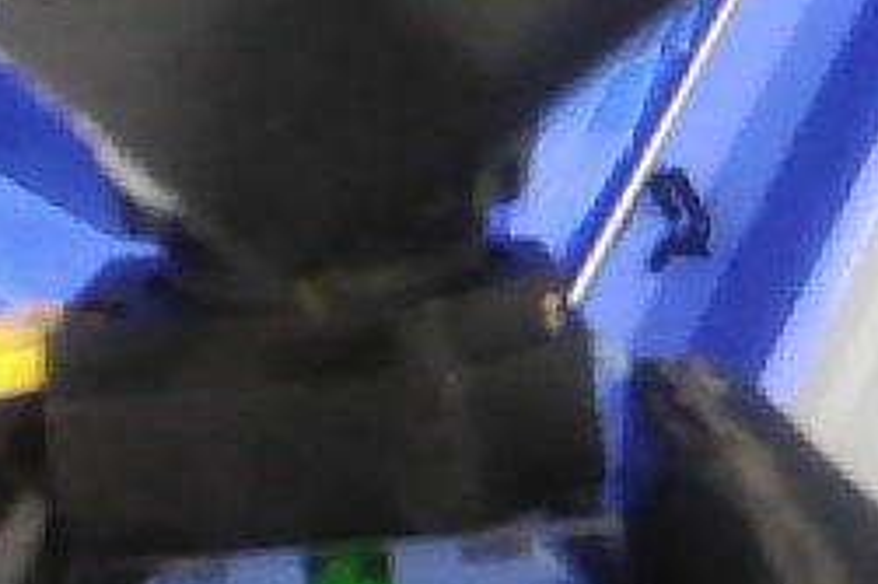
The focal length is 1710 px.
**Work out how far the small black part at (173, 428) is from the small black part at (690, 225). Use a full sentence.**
The Euclidean distance from the small black part at (173, 428) to the small black part at (690, 225) measures 34.0 inches.

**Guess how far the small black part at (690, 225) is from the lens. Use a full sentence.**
The z-distance from the camera to the small black part at (690, 225) is 37.0 inches.

